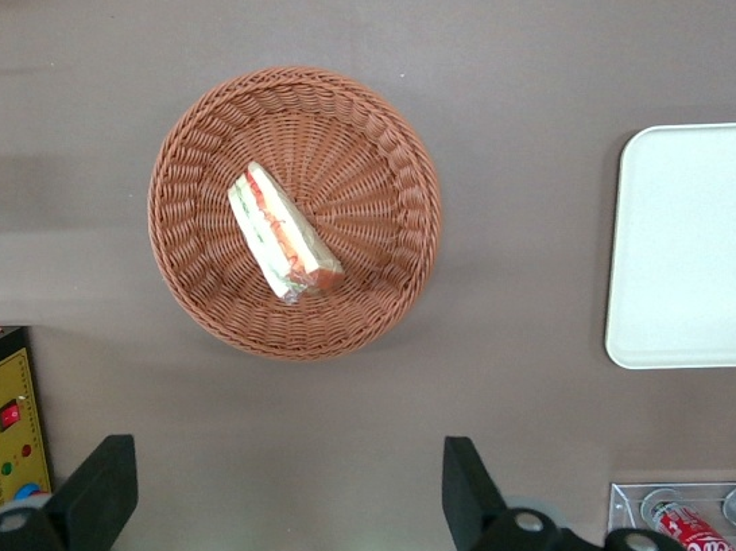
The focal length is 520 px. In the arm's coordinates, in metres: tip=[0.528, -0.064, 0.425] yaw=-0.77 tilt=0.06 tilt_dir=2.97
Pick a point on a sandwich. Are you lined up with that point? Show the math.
Sandwich: at (281, 231)
Going straight down, the gripper lands at: (339, 248)
Offset right in the image: about -0.051 m
Offset up in the image: about 0.028 m
Image right, in the arm's axes = (cos(yaw), sin(yaw)) = (cos(-0.77), sin(-0.77)) = (0.718, -0.696)
Image up, in the arm's axes = (-sin(yaw), cos(yaw)) = (0.696, 0.718)
Move = offset right * image right + offset up * image up = -0.051 * (0.718, -0.696) + 0.028 * (0.696, 0.718) = (-0.017, 0.056) m
Target = tip + move = (0.528, -0.064) + (-0.017, 0.056) = (0.511, -0.008) m
Length of the move = sqrt((-0.017)^2 + 0.056^2) = 0.059 m
Lined up (within 0.02 m)? 0.059 >= 0.02, so no
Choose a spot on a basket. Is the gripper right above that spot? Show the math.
Basket: at (371, 148)
Going straight down, the gripper lands at: (339, 248)
Offset right in the image: about 0.034 m
Offset up in the image: about 0.104 m
Image right, in the arm's axes = (cos(yaw), sin(yaw)) = (cos(-0.77), sin(-0.77)) = (0.718, -0.696)
Image up, in the arm's axes = (-sin(yaw), cos(yaw)) = (0.696, 0.718)
Move = offset right * image right + offset up * image up = 0.034 * (0.718, -0.696) + 0.104 * (0.696, 0.718) = (0.097, 0.051) m
Target = tip + move = (0.528, -0.064) + (0.097, 0.051) = (0.625, -0.013) m
Length of the move = sqrt(0.097^2 + 0.051^2) = 0.110 m
Lined up (within 0.02 m)? 0.110 >= 0.02, so no
